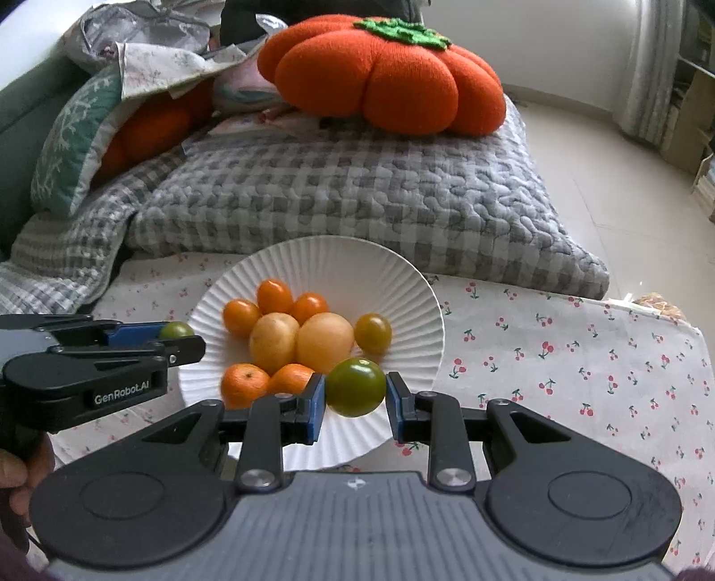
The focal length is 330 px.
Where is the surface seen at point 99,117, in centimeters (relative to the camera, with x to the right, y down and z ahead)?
(-41.9, -30.6, 35.7)

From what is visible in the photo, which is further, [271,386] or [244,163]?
[244,163]

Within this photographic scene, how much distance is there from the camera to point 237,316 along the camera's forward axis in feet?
0.84

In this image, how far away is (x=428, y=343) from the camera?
23.5 centimetres

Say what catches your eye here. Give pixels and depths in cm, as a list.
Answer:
- white ribbed plate (358,268): 29.7 cm
- olive-green tomato (373,333): 24.1 cm
- darker green tomato (355,387): 13.7 cm
- cloth (559,358): 25.7 cm

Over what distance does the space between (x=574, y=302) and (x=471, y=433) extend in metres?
0.27

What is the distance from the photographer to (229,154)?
0.41 metres

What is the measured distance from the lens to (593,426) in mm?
212

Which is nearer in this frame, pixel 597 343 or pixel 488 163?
pixel 597 343

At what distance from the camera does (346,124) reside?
419mm

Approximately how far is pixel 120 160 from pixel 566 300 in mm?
717

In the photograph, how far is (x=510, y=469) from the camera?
0.06m

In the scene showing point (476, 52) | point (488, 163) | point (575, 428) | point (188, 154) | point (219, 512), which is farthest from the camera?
point (476, 52)

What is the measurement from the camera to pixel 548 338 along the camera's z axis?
0.879ft

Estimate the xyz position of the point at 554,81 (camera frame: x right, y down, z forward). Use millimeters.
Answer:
(1271, -1420, 1472)

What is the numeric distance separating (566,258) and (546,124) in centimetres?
173.8

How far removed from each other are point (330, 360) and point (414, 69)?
32.5 cm

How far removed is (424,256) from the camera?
319 mm
